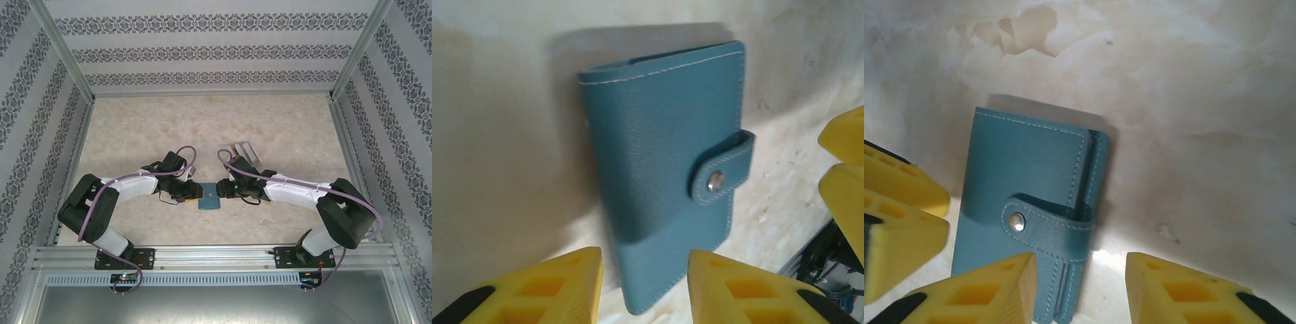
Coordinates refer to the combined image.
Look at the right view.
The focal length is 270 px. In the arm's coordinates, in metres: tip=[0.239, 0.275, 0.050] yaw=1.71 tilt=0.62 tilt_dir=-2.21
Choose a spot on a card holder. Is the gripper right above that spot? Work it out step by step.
Card holder: pixel (1026, 203)
Going straight down, the gripper lands at: (1119, 234)
Gap right in the image ≈ -0.042 m
Gap up in the image ≈ 0.016 m
Image right, in the arm's axes = (cos(yaw), sin(yaw)) = (cos(1.71), sin(1.71)) = (-0.139, 0.990)
Image up, in the arm's axes = (-sin(yaw), cos(yaw)) = (-0.990, -0.139)
Move = gap right × image right + gap up × image up = -0.042 × (-0.139, 0.990) + 0.016 × (-0.990, -0.139) = (-0.010, -0.044) m
Goal = tip + move = (0.239, 0.275) + (-0.010, -0.044) = (0.229, 0.231) m
Length of the move = √((-0.010)² + (-0.044)²) = 0.045 m
Lined up (within 0.02 m)? 0.045 ≥ 0.02, so no
